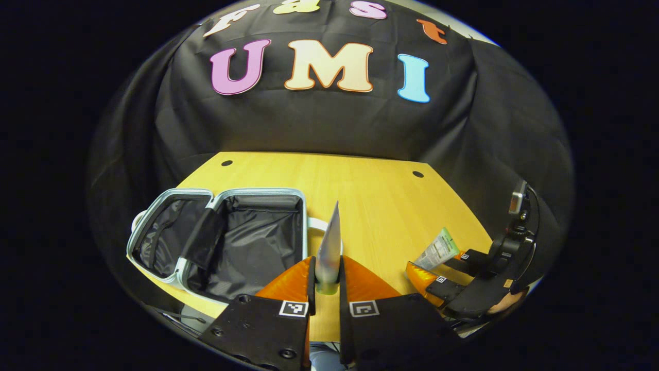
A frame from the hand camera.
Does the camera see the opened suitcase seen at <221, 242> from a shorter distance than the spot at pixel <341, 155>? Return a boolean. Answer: True
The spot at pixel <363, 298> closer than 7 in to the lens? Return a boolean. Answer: True
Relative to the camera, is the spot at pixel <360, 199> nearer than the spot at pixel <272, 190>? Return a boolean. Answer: False
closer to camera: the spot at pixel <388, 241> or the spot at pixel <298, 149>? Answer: The spot at pixel <388, 241>.
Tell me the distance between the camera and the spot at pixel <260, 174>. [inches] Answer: 22.3 in.
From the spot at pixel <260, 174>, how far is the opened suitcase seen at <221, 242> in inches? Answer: 13.2 in.
